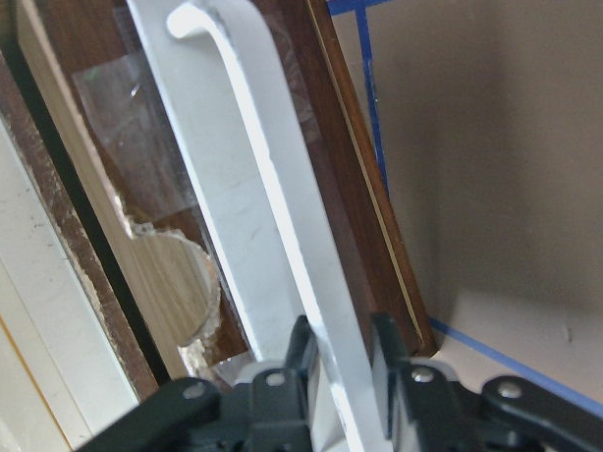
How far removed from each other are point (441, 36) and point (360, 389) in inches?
7.54

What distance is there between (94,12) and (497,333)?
0.288 metres

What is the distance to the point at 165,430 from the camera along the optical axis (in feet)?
0.305

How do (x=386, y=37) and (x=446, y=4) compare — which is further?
(x=386, y=37)

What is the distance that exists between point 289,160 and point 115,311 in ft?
0.551

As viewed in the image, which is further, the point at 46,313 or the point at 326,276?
the point at 46,313

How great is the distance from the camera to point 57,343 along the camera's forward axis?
243mm

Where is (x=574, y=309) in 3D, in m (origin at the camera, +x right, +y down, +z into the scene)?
(0.148, 0.045, 0.246)

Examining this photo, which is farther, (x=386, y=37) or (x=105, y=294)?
(x=386, y=37)

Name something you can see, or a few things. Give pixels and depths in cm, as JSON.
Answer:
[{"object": "white handle", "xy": [274, 204], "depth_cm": 13.0}]

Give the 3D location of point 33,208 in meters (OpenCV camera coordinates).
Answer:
(-0.136, -0.009, 0.236)

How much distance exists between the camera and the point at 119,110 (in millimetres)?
149

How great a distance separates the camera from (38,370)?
0.784 ft

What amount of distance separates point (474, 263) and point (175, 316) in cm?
19.0

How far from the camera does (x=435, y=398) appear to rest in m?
0.098

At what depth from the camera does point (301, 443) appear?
8.0cm

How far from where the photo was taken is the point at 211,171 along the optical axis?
0.480 ft

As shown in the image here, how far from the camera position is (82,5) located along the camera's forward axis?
5.52 inches
